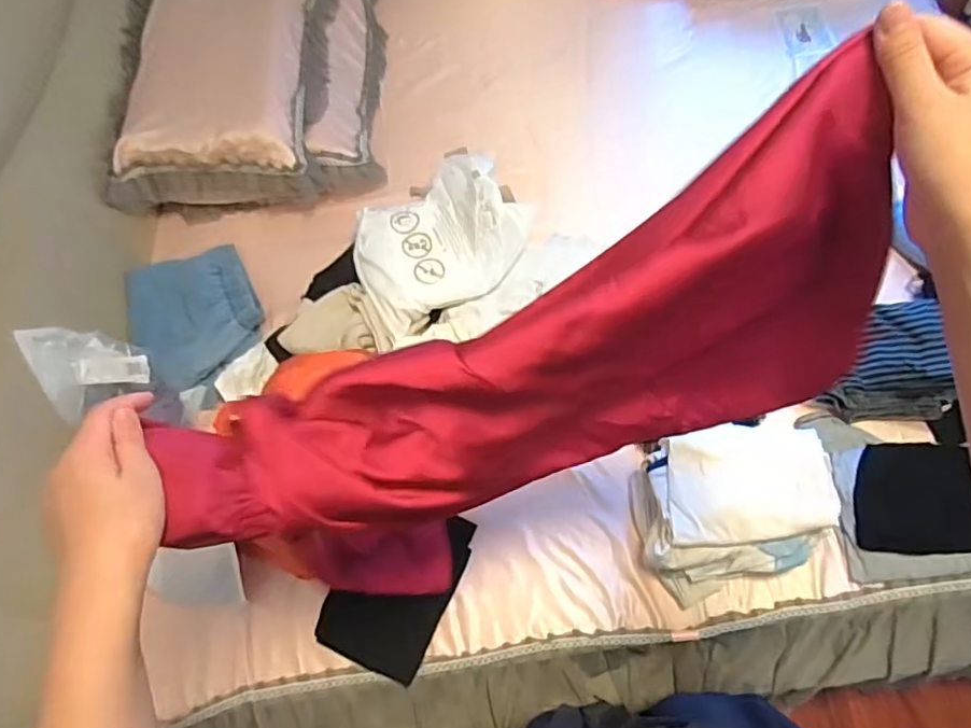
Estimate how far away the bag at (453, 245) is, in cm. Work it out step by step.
Edges: (373, 297), (517, 203)
Real span: about 32.7 cm
Apparent span = sqrt((517 - 373)^2 + (297 - 203)^2) = 172 px
Focal length: about 630 px
Depth = focal length * real span / apparent span = 630 * 32.7 / 172 = 119.8 cm
